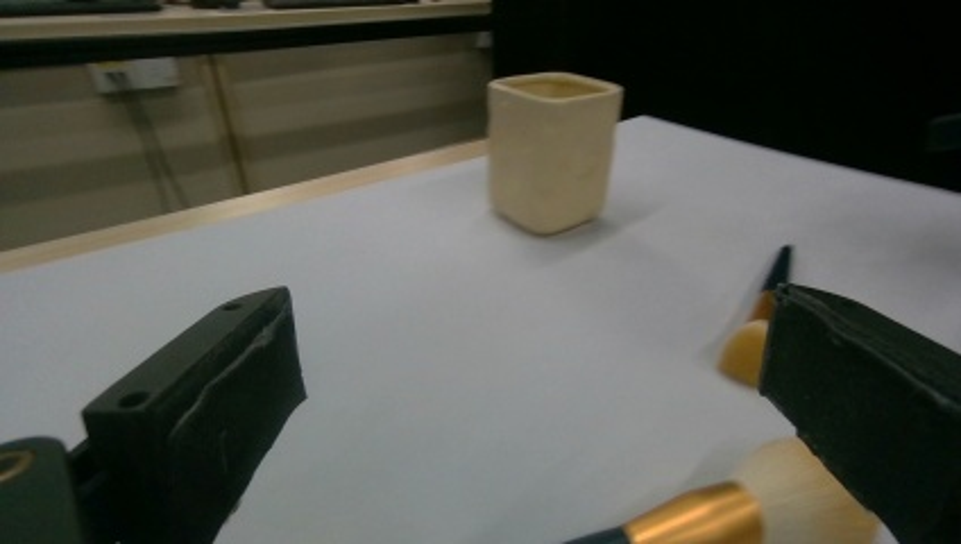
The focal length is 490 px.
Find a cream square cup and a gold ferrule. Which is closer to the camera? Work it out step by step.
Cream square cup: at (551, 107), depth ≈ 33.8 cm
Gold ferrule: at (712, 515), depth ≈ 17.3 cm
Comparison: 17.3 < 33.8
Closer: gold ferrule
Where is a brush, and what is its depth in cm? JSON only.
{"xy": [783, 504], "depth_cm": 17.2}
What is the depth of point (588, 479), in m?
0.21
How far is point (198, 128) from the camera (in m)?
1.33
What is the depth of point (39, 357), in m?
0.28
